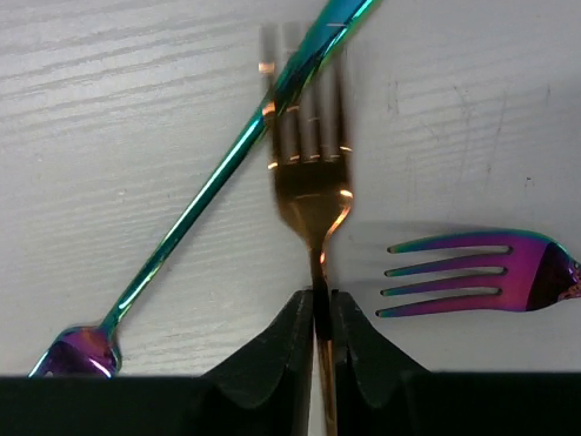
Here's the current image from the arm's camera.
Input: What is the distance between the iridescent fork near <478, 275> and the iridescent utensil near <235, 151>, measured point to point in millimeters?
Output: 84 mm.
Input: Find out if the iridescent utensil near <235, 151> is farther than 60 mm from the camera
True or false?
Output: True.
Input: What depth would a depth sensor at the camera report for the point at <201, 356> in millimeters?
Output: 157 mm.
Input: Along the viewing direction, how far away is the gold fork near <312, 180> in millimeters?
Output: 135 mm.
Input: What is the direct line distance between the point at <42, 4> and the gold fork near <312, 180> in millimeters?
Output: 90 mm.
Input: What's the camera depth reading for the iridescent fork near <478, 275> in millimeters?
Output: 142 mm.
